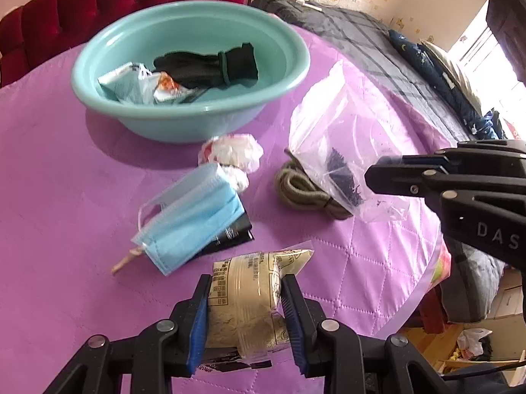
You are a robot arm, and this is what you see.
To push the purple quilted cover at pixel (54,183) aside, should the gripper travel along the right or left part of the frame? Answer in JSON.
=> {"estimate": "left"}
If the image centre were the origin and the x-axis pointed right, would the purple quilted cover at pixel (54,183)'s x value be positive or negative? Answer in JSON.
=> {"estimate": "negative"}
